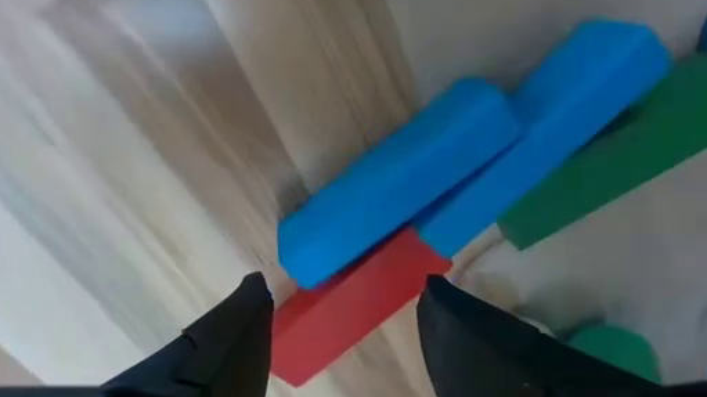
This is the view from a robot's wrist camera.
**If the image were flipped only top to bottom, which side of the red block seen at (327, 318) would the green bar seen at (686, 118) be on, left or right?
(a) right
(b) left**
(a) right

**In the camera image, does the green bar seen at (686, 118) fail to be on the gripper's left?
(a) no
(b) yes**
(b) yes

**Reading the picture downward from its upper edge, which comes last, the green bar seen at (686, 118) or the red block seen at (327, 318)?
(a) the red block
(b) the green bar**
(a) the red block

